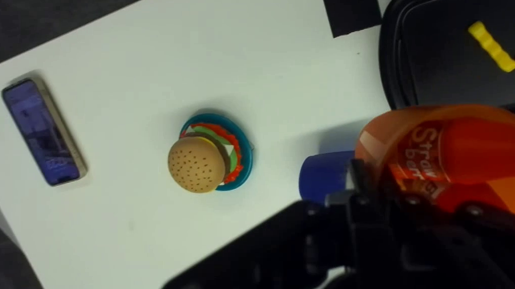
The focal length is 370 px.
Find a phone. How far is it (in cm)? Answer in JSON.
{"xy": [43, 131], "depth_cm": 50.6}
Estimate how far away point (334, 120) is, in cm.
39.4
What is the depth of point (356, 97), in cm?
38.0
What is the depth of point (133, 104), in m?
0.462
